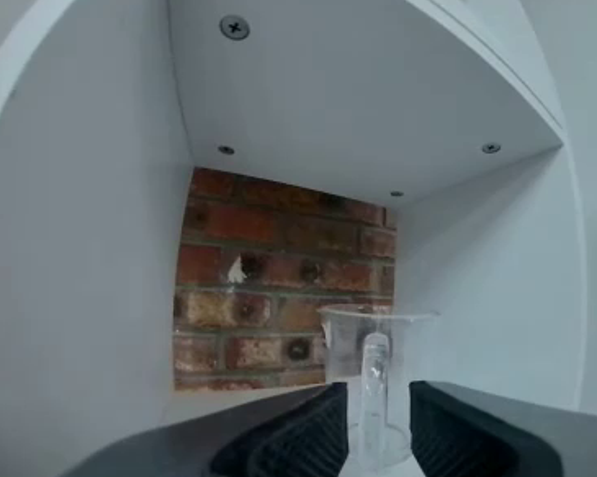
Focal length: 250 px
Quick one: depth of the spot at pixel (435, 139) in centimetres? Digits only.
16.4
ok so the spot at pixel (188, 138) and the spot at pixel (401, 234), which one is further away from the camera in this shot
spot at pixel (401, 234)
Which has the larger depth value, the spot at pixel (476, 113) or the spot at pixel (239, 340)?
spot at pixel (239, 340)
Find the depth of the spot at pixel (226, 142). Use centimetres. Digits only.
22.2
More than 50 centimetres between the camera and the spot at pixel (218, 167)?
no
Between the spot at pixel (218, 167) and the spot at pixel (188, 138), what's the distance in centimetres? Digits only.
5.8
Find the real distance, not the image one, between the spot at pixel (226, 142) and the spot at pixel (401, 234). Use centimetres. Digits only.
23.0
